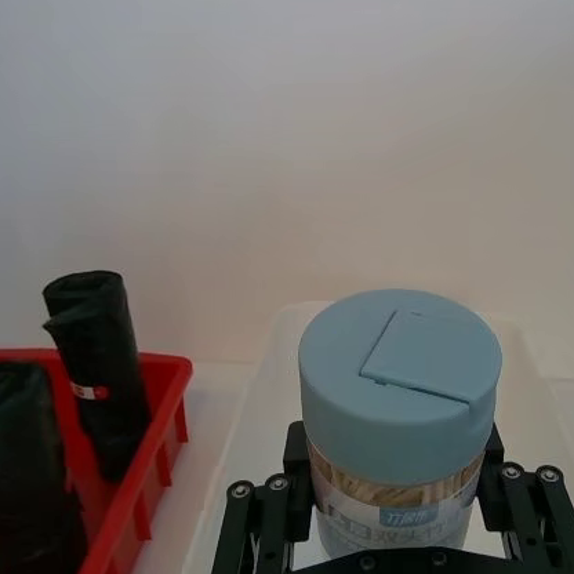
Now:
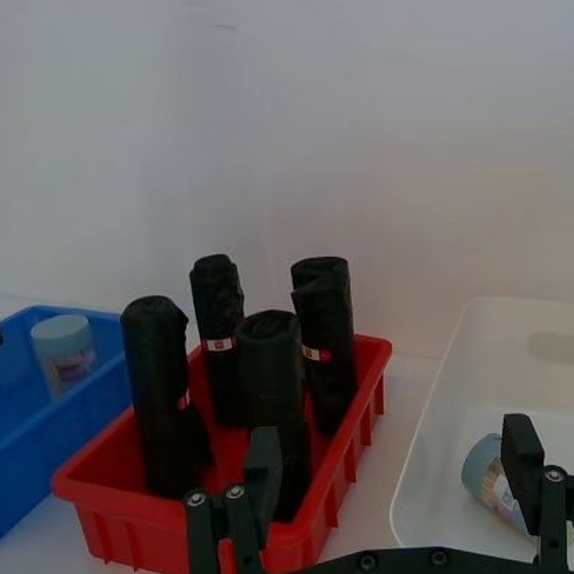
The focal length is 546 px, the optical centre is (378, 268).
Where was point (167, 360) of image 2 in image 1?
out of view
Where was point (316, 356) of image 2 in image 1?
[90, 395]
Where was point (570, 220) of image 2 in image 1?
[386, 211]
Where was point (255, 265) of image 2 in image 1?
[16, 270]
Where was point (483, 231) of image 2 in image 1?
[294, 224]
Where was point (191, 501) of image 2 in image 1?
on the gripper
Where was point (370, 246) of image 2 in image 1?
[163, 243]
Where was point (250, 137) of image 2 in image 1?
out of view
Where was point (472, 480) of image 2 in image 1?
hidden
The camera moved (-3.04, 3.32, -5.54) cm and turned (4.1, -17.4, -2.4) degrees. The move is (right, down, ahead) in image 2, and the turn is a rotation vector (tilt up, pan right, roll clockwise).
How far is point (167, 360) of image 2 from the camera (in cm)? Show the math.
Match in image 1: out of view, so can't triangulate
Depth by eye: about 37.1 cm
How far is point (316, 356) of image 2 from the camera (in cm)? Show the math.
Match in image 1: (90, 395)
Lens distortion: small
Without the rotation = (90, 395) rotated by (-4.1, 17.4, 2.4) degrees = (269, 414)
Parallax in y = 414 - 356 = 58 px
Pixels from centre = 414 - 268 = 146 px
Depth = (focal length * move down - pixels from centre * move ahead) / parallax = (546 * 3.32 - 146 * (-5.54)) / 58 = (1812.72 - (-808.84)) / 58 = 2621.56 / 58 = 45.2 cm
